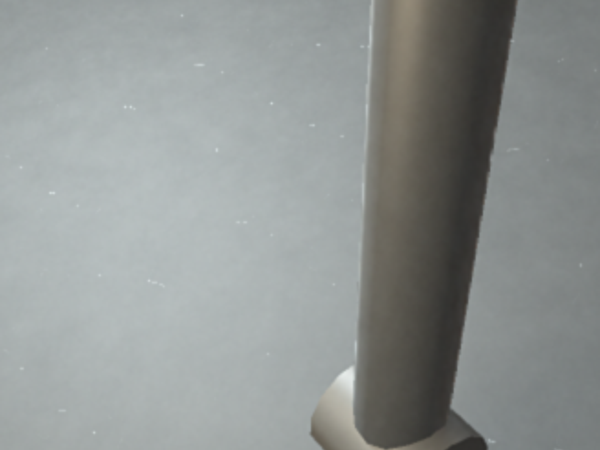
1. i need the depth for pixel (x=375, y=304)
570 millimetres.
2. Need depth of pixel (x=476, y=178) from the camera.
504 millimetres.
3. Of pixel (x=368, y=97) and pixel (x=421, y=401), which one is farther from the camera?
Pixel (x=421, y=401).
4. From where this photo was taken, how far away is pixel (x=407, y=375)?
598 millimetres.
